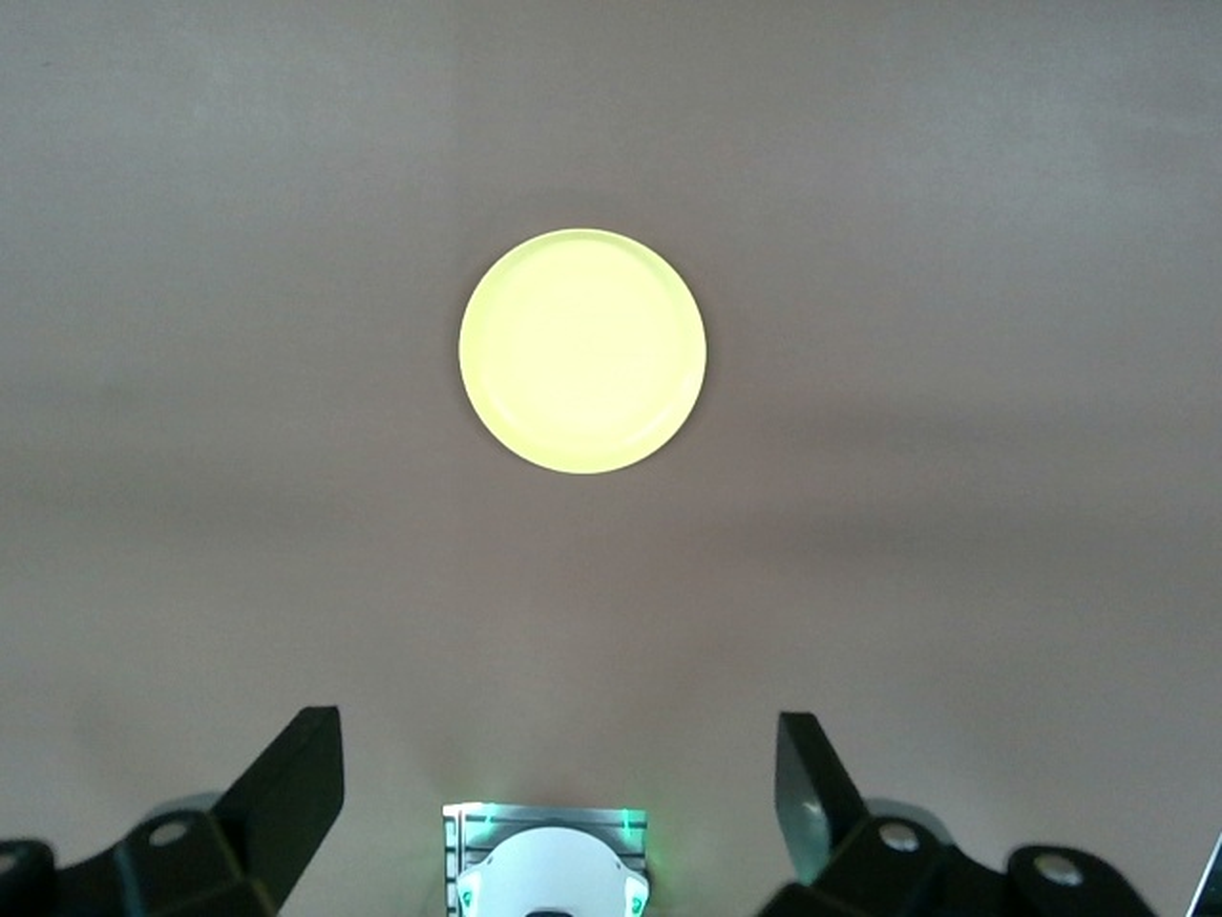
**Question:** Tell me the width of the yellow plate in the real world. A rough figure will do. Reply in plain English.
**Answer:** Roughly 7 in.

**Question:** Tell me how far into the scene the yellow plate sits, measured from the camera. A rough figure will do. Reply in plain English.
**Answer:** The depth is 22 in.

